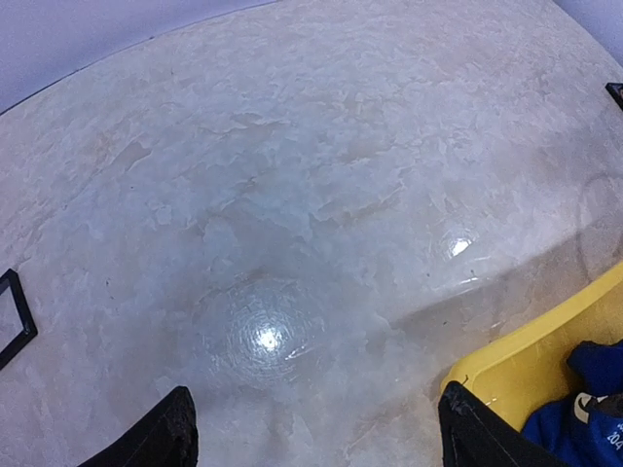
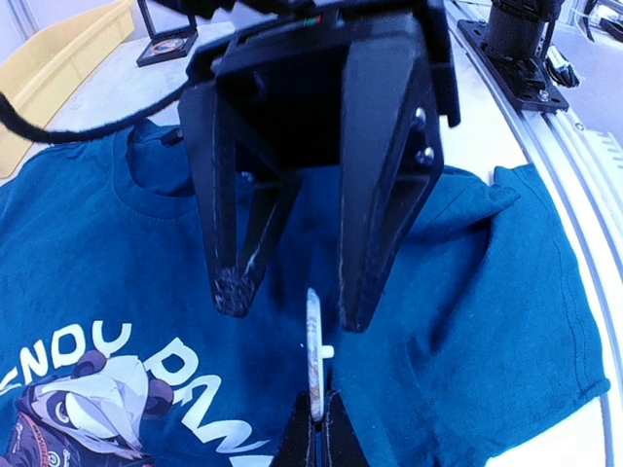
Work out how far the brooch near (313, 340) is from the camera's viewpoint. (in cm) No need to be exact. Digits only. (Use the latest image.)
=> 9
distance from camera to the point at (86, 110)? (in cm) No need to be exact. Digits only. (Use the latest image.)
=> 32
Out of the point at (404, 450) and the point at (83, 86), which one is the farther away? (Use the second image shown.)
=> point at (83, 86)
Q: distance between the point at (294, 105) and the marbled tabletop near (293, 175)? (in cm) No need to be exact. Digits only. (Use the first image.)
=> 8
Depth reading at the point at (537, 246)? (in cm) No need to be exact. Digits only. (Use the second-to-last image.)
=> 25
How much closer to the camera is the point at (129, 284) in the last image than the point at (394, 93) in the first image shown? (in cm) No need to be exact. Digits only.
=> 12
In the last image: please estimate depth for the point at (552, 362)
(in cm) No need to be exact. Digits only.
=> 14
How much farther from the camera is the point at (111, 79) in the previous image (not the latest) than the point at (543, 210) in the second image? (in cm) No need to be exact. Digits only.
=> 14
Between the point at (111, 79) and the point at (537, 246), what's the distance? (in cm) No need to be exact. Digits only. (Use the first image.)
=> 47
